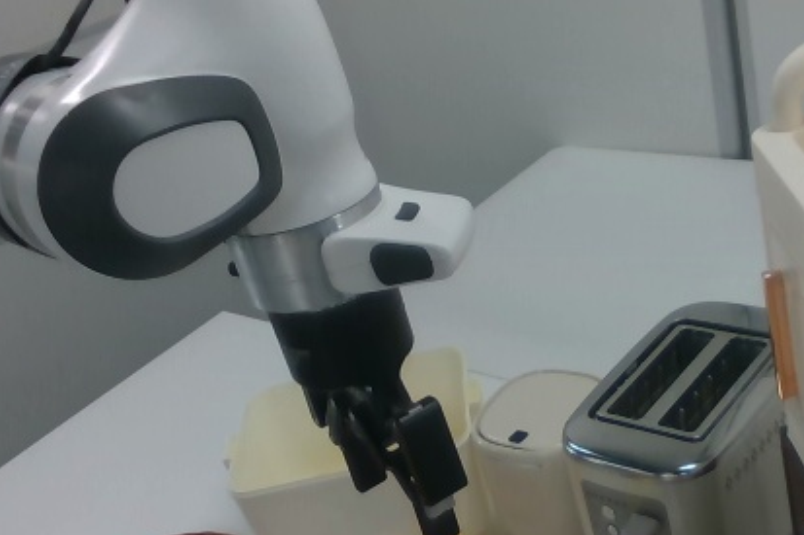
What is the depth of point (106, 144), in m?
0.515
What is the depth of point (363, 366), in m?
0.652
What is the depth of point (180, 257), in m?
0.558
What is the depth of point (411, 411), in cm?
64.7
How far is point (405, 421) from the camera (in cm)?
64.4
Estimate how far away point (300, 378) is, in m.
0.665
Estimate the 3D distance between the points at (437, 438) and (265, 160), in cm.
18.0
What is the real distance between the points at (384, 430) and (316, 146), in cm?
17.0
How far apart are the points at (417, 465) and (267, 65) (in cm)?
22.5
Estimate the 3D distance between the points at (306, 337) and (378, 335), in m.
0.039
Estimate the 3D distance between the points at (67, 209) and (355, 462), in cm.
29.1
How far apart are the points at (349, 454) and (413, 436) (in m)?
0.127
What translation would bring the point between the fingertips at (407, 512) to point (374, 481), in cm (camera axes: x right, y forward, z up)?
-2.5, 3.2, 1.7
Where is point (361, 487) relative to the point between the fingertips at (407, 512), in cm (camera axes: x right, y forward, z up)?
-3.3, 2.7, 1.3
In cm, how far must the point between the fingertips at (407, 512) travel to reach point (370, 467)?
4.6
